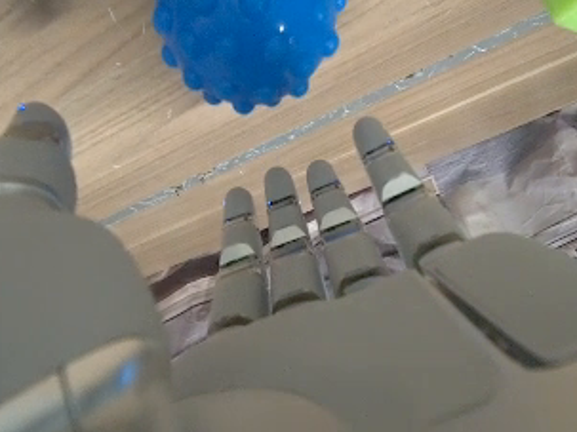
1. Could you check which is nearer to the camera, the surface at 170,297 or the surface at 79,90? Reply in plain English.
The closer one is the surface at 79,90.
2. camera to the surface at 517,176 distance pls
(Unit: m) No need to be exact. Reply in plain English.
It's roughly 0.54 m from the lens.
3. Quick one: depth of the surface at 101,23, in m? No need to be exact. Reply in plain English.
Estimated at 0.16 m.
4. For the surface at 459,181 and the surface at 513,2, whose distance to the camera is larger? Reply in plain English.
The surface at 459,181 lies farther out.
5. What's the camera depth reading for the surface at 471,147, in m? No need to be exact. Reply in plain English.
Somewhere near 0.56 m.
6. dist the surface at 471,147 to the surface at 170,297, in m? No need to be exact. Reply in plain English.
Looks like 0.45 m.
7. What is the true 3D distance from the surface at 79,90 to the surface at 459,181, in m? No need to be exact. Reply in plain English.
~0.49 m
